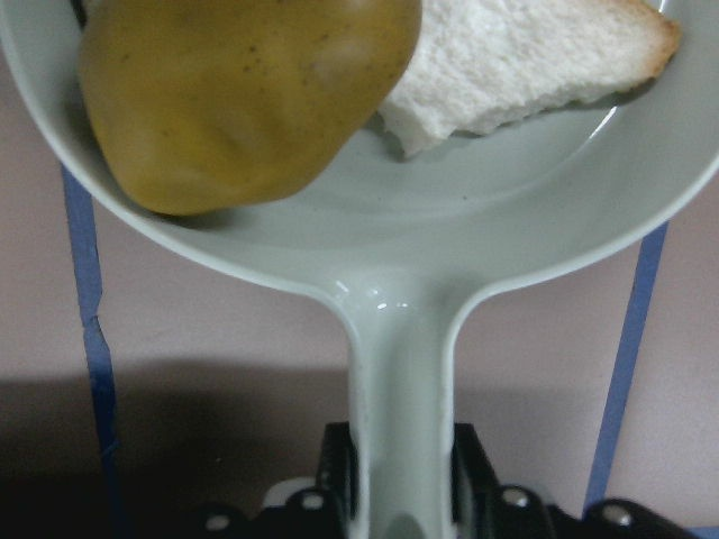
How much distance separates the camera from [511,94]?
0.580 feet

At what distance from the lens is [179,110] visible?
0.120m

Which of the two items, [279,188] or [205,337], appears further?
[205,337]

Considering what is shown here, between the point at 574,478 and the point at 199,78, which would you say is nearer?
the point at 199,78

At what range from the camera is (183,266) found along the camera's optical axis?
216mm

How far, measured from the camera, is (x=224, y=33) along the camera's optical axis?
115 millimetres

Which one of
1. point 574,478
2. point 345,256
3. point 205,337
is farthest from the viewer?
point 574,478

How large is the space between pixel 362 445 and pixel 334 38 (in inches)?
4.08

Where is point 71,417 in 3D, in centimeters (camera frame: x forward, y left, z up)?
(23.4, 13.0, -6.6)

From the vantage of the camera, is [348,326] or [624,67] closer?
[348,326]

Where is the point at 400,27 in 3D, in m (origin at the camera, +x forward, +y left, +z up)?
(0.126, -0.009, 0.058)

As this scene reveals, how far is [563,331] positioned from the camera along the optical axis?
0.776 feet

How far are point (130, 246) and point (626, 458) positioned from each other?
0.253m

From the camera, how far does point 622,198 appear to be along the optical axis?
15.9cm

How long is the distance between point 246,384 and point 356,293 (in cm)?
10.7

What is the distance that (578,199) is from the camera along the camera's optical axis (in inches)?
6.80

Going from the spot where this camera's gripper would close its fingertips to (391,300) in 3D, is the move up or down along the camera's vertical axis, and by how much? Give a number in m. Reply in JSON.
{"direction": "up", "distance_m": 0.049}

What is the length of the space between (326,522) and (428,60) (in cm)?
13.9

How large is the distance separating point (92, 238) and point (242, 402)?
0.310 ft

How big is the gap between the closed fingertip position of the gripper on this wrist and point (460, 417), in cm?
9.5

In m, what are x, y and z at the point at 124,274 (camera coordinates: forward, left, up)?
(0.215, 0.098, -0.002)

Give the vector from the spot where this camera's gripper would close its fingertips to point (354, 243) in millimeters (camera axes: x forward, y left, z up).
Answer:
(13, 14, 66)

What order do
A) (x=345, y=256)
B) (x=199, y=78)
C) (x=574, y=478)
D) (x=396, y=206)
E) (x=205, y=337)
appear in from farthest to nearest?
1. (x=574, y=478)
2. (x=205, y=337)
3. (x=396, y=206)
4. (x=345, y=256)
5. (x=199, y=78)

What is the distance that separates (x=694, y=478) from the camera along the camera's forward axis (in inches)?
10.51

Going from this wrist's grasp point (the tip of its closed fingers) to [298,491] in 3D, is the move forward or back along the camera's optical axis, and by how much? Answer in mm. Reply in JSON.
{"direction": "back", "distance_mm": 44}

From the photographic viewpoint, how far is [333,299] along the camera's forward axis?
0.478 ft

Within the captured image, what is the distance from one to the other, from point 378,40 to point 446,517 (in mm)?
124
